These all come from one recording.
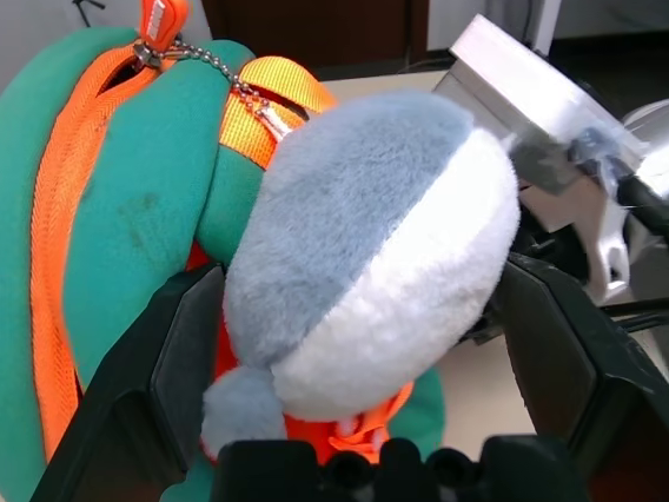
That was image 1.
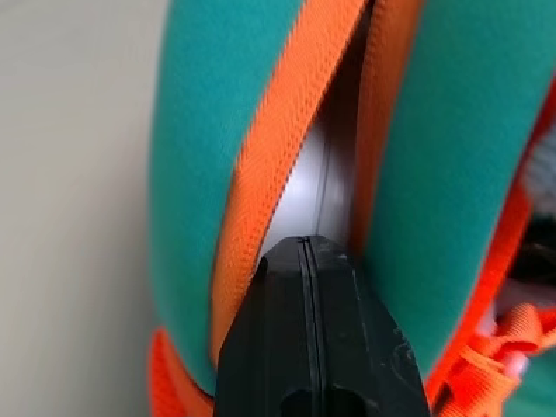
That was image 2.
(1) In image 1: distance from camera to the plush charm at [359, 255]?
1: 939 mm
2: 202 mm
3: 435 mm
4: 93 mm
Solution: 4
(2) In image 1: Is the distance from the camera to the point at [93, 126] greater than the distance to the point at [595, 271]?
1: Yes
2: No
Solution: 2
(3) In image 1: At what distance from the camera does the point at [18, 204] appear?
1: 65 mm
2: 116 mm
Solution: 2
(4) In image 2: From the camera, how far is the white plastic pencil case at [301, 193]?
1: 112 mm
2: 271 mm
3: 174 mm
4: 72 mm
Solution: 1
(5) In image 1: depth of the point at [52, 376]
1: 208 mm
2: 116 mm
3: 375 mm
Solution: 2
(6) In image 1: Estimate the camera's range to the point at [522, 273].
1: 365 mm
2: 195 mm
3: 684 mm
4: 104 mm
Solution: 4
